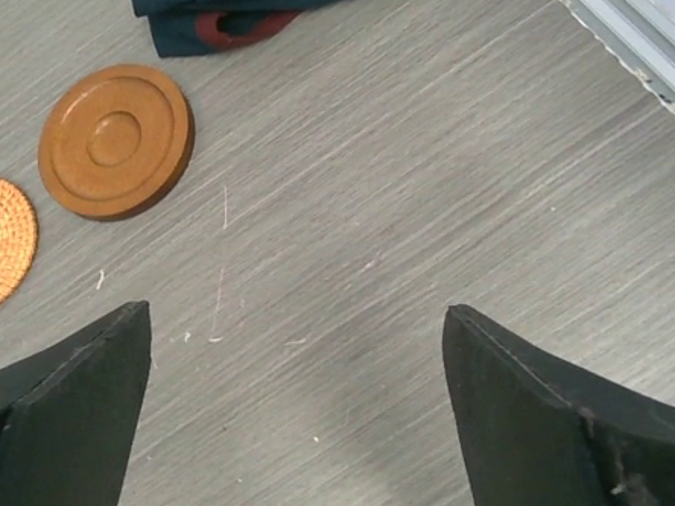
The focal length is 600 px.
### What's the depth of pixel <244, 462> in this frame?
Roughly 32.3 centimetres.

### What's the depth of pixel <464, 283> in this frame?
Roughly 32.6 centimetres.

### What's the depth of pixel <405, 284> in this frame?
Roughly 33.2 centimetres.

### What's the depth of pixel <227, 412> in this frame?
Roughly 33.2 centimetres.

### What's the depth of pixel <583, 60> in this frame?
Roughly 34.7 centimetres.

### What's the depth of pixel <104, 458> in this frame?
Roughly 11.4 centimetres.

